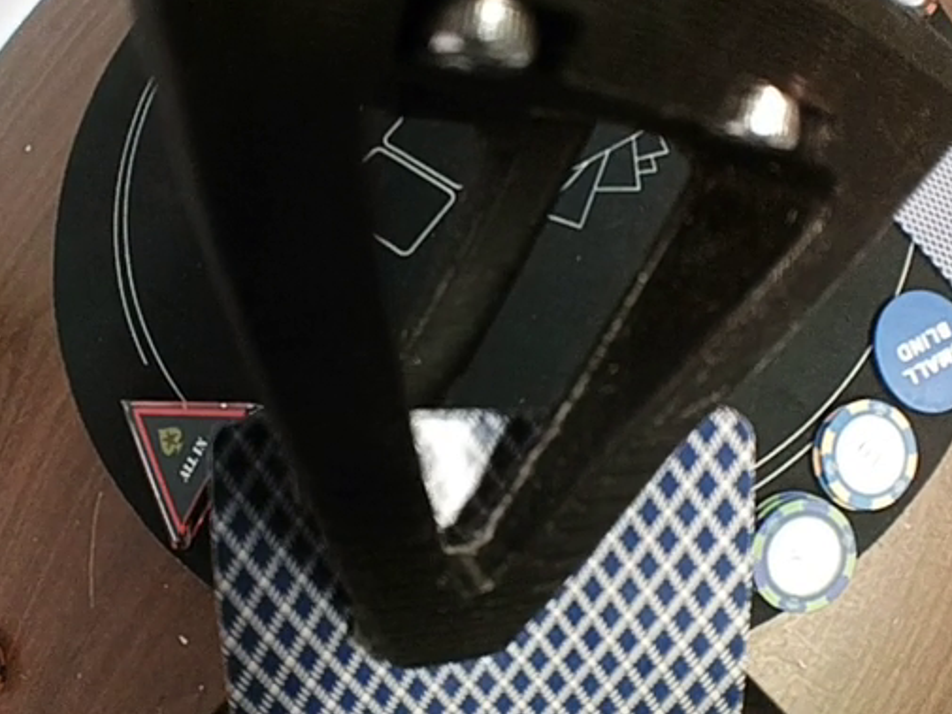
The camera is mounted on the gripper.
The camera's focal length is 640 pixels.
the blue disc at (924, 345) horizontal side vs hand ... Right.
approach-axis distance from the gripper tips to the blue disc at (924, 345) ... 0.125 m.
